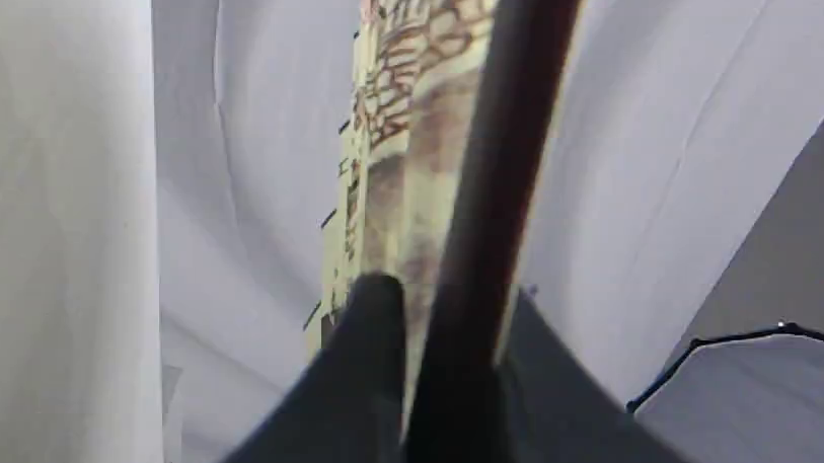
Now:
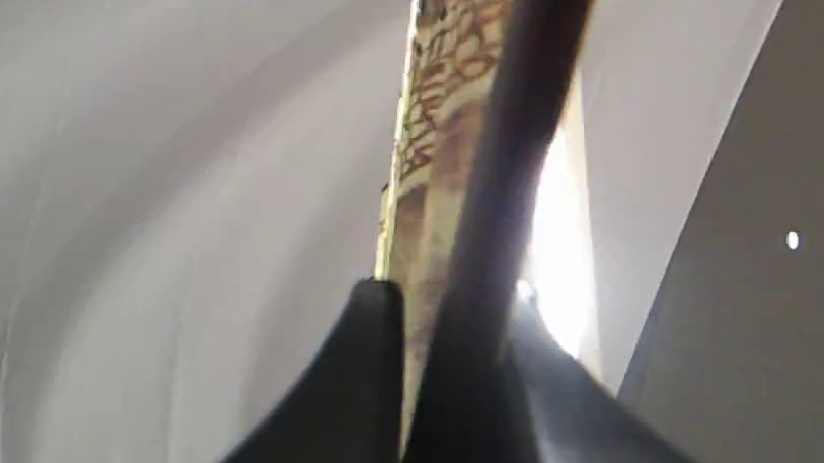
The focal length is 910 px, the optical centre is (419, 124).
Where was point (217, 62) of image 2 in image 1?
out of view
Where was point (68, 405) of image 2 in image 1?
[296, 4]
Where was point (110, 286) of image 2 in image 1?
out of view
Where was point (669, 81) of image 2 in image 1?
out of view
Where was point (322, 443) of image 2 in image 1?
on the gripper
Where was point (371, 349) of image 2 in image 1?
on the gripper
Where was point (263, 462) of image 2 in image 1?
on the gripper
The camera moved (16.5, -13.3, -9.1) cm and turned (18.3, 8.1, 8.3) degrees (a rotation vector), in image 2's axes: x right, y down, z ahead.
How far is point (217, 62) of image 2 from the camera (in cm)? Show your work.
In image 1: out of view, so can't triangulate
Estimated depth ≈ 127.1 cm
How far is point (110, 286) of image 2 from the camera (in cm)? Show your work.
In image 1: out of view, so can't triangulate
Estimated depth ≈ 134.0 cm
